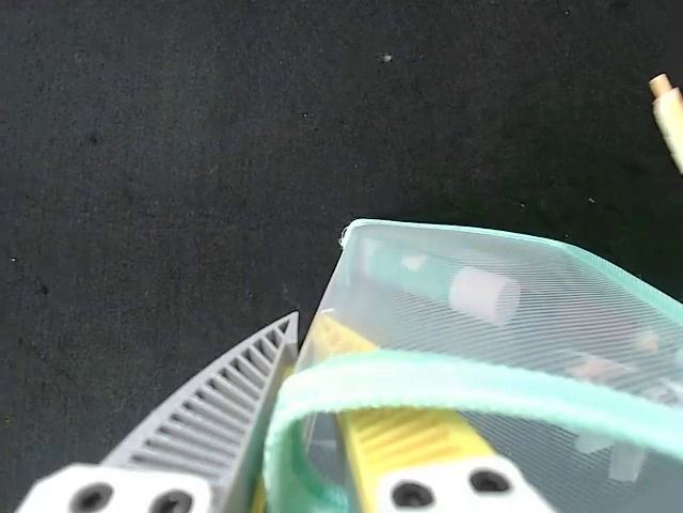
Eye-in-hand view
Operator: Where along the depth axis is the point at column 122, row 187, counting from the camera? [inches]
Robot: Around 8.9 inches
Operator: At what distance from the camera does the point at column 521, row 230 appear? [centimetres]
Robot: Around 21.9 centimetres
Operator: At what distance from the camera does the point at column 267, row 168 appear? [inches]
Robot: Around 8.8 inches
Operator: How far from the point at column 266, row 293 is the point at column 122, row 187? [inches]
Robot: Around 3.3 inches
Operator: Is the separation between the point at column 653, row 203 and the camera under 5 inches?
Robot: No
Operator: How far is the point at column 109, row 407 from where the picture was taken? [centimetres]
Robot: Around 22.7 centimetres
